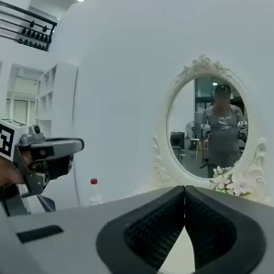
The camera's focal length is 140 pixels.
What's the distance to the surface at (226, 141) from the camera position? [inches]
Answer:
The depth is 24 in.
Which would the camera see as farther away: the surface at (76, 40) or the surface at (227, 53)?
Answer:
The surface at (76, 40) lies farther out.
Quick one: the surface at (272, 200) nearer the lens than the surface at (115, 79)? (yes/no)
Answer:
yes
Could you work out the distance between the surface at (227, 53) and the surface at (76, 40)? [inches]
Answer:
About 79 in apart.
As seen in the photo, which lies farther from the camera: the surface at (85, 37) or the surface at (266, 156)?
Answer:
It would be the surface at (85, 37).
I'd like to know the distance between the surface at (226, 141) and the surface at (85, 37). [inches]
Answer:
roughly 76 in
